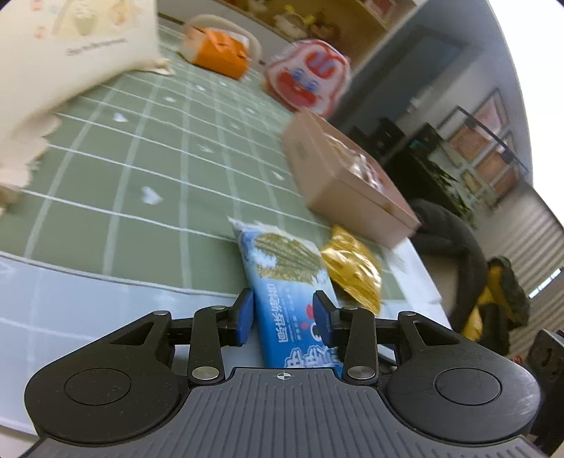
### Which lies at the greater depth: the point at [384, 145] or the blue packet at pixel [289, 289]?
the point at [384, 145]

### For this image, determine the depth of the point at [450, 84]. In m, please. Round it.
1.85 m

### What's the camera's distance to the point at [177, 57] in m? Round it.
0.44 m

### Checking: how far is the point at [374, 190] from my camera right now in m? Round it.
0.32 m

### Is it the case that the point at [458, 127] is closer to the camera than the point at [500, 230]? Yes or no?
yes

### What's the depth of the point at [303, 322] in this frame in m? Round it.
0.15 m

